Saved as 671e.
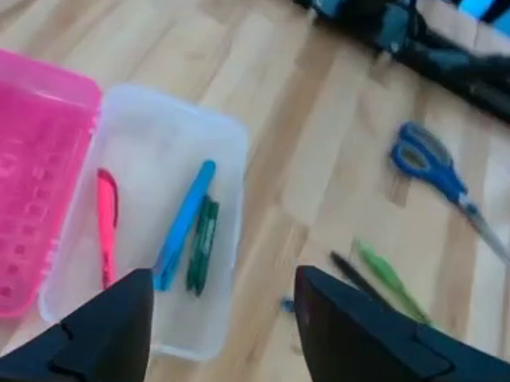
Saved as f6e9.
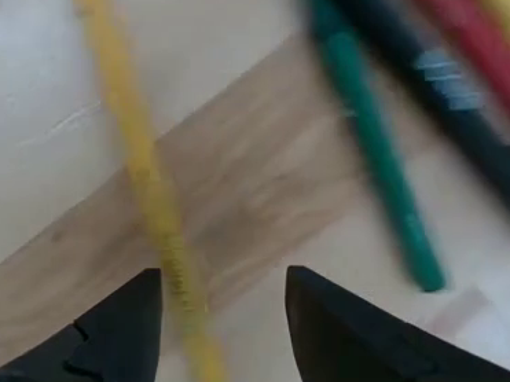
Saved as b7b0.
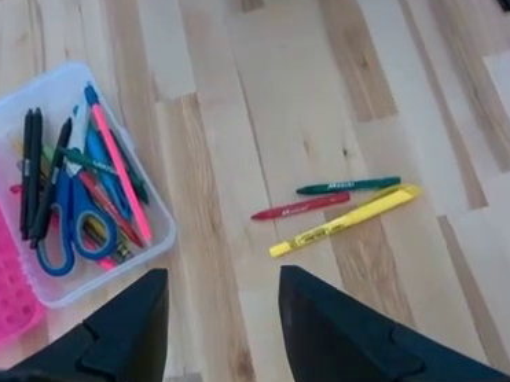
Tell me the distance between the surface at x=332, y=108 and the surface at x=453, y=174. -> 120 millimeters
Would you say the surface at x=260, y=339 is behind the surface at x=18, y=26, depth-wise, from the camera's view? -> No
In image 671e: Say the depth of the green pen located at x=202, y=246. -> 373 millimeters
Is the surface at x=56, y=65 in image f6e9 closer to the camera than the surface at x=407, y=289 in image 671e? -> Yes
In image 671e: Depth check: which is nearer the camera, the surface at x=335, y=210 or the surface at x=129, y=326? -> The surface at x=129, y=326
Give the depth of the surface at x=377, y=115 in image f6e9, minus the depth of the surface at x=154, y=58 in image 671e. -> -341 millimeters
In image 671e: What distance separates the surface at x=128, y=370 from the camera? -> 76 millimeters
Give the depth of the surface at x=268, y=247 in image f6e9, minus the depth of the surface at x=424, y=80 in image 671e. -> -497 millimeters
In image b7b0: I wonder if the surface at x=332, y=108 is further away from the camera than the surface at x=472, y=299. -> Yes
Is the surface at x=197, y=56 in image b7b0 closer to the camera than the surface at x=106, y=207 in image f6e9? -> No
